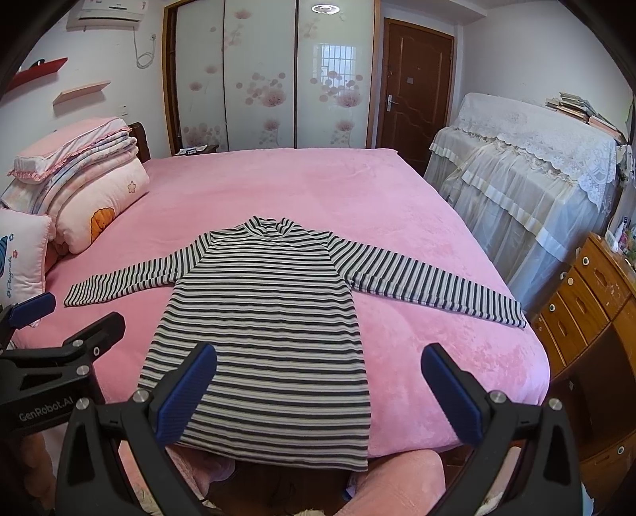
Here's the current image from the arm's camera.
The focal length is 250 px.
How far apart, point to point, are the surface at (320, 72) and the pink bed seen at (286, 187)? Around 162.6 cm.
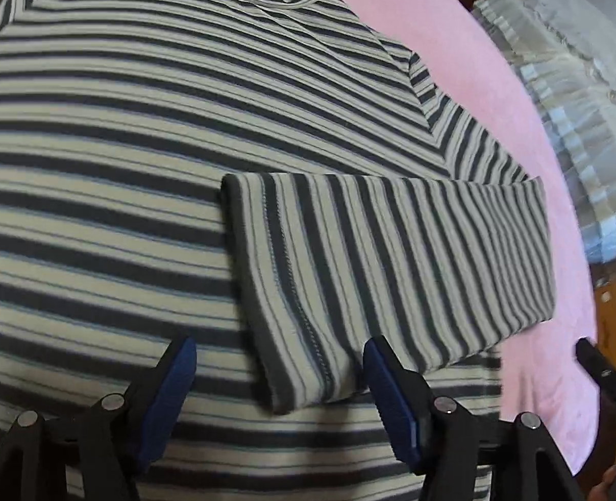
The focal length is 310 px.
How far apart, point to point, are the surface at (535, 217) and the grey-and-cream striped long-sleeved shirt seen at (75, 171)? Around 36.3 cm.
